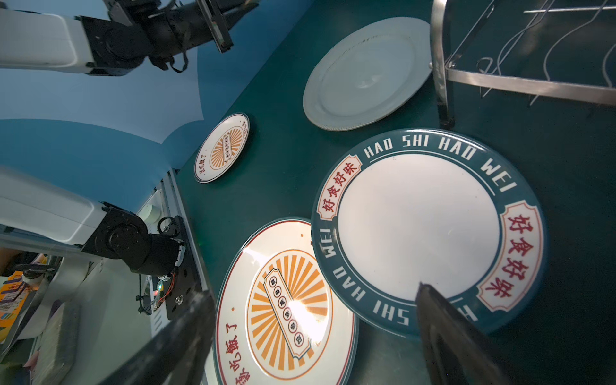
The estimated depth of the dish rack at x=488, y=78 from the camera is 17.3 centimetres.
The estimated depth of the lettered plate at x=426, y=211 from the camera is 22.1 centimetres.
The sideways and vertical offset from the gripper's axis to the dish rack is 14.6 centimetres to the right and 7.5 centimetres up.
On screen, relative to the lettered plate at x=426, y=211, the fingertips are lower.
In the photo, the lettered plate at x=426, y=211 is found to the right of the gripper.
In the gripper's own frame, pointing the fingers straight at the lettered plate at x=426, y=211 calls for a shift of 12.2 centimetres to the right and 4.3 centimetres down.
